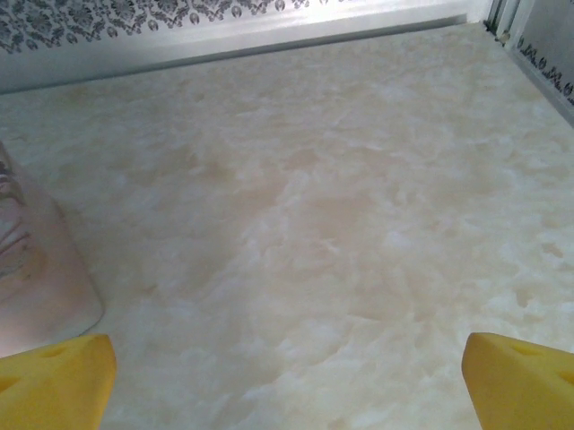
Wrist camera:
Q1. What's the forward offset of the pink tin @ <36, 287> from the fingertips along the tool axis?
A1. approximately 4.1 inches

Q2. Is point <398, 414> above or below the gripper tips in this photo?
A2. below

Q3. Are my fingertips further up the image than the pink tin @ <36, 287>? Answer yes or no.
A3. no

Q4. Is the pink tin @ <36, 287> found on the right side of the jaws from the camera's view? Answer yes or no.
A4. no

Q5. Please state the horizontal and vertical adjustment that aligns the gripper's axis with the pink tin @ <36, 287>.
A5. 6.0 inches left, 2.2 inches down

